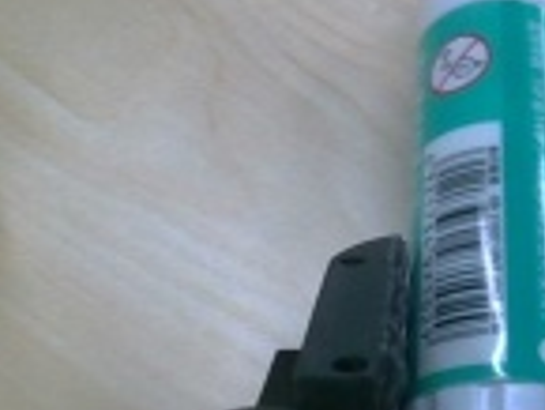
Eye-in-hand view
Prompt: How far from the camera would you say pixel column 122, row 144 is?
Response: Its depth is about 14.3 centimetres.

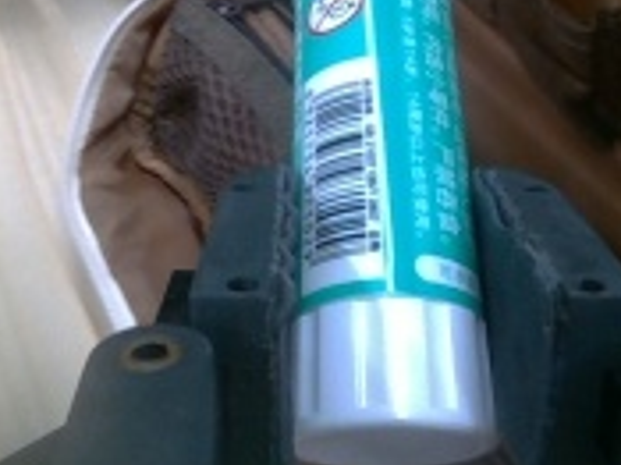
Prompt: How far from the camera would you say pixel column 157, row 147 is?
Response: Its depth is about 21.0 centimetres.

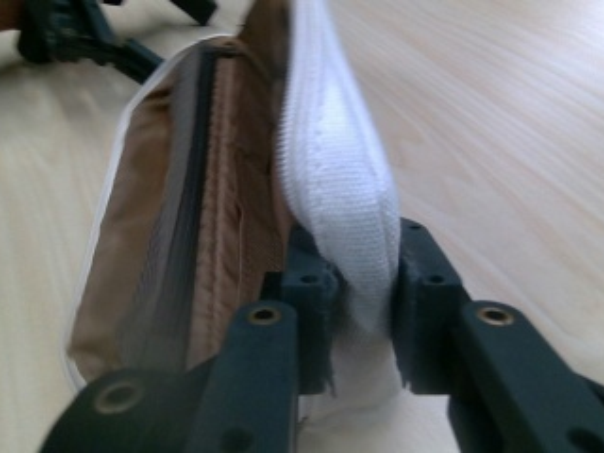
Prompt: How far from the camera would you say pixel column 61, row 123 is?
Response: Its depth is about 28.4 centimetres.

